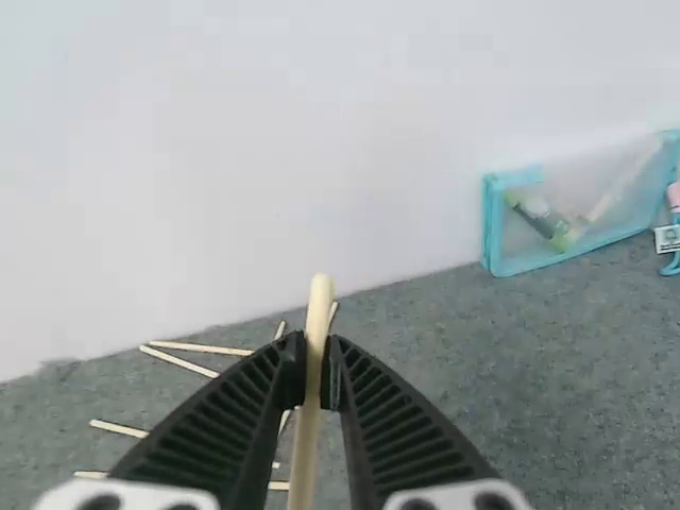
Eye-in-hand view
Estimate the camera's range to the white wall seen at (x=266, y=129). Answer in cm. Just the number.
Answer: 41
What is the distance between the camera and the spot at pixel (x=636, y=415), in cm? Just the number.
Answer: 41
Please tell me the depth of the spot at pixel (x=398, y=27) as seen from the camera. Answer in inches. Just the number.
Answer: 15
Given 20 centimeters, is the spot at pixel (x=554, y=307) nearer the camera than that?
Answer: Nope
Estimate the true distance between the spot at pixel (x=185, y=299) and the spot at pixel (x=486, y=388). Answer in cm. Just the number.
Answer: 31
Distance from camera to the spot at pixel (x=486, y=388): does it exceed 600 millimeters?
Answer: Nope
